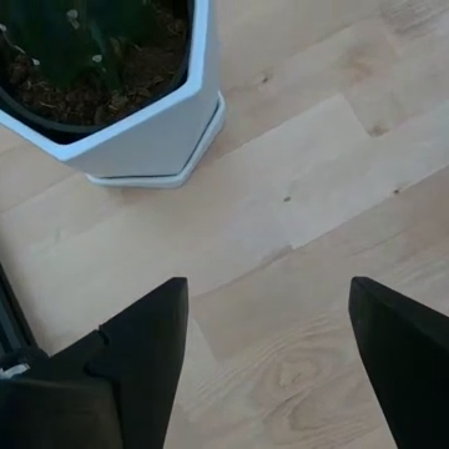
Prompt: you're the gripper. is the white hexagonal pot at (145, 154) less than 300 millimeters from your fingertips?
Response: yes

